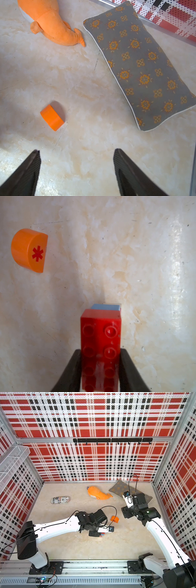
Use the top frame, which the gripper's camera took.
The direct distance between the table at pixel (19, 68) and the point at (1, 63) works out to 5.9cm.
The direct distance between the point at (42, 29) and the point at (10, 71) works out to 14.8cm.
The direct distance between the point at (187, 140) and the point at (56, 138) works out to 37.1cm.
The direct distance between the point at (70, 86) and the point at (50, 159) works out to 19.2cm.
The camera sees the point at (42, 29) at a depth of 28.7cm.
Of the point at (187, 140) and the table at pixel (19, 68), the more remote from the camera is the point at (187, 140).
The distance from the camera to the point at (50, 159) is 26.2cm.
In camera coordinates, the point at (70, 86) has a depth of 31.9cm.
